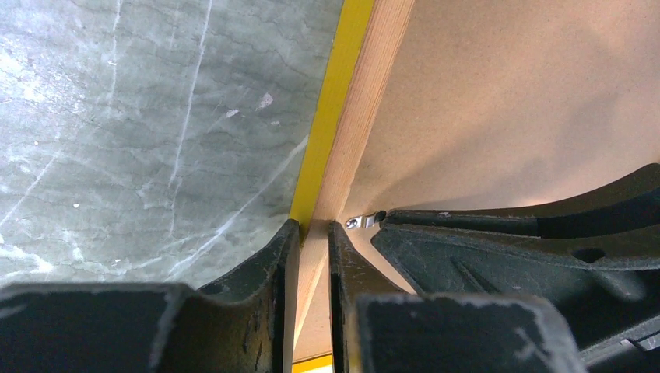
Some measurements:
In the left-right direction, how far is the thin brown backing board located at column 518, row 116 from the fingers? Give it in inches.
right by 4.3 inches
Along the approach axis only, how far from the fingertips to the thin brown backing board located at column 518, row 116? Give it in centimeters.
6.7 centimeters
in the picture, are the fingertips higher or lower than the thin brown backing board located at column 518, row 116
lower
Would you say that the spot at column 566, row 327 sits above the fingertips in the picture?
no
